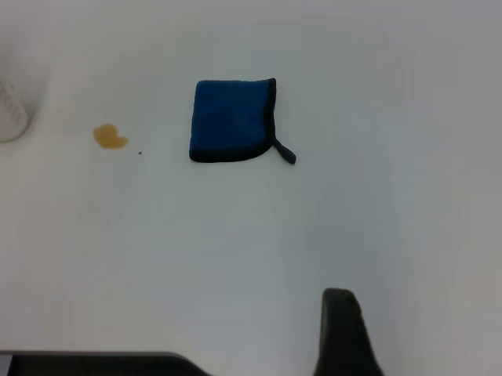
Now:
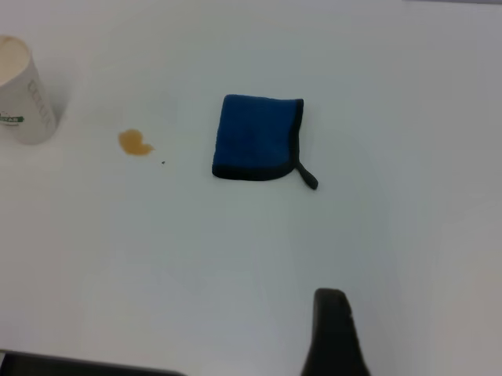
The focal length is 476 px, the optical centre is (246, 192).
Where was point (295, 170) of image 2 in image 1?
[272, 147]
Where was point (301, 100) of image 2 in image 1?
[273, 80]
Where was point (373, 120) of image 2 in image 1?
[346, 92]
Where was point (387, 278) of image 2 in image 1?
[372, 243]
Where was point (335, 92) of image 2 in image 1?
[306, 69]
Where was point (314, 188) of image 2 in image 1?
[293, 162]
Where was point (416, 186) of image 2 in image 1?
[393, 152]
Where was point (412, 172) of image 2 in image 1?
[389, 139]
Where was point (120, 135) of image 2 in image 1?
[95, 130]
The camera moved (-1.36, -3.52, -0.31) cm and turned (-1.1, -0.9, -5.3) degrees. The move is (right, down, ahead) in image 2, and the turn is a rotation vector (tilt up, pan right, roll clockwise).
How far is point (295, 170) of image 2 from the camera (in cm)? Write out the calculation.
Match in image 1: (272, 147)
Lens distortion: small
Corrected for the turn = (272, 147) rotated by (1.1, 0.9, 5.3) degrees = (284, 141)
Shift in y = 141 − 170 = -29 px
Pixels from centre = 141 − 192 = -51 px
Depth = (focal length × move down − pixels from centre × move ahead) ÷ shift = (476 × (-3.52) − (-51) × (-0.31)) ÷ (-29) = (-1675.52 − 15.81) ÷ (-29) = -1691.33 ÷ (-29) = 58.3 cm
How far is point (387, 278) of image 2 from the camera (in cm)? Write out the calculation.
Match in image 1: (372, 243)
Lens distortion: small
Corrected for the turn = (372, 243) rotated by (1.1, 0.9, 5.3) degrees = (375, 246)
Shift in y = 246 − 278 = -32 px
Pixels from centre = 246 − 192 = 54 px
Depth = (focal length × move down − pixels from centre × move ahead) ÷ shift = (476 × (-3.52) − 54 × (-0.31)) ÷ (-32) = (-1675.52 − (-16.74)) ÷ (-32) = -1658.78 ÷ (-32) = 51.8 cm
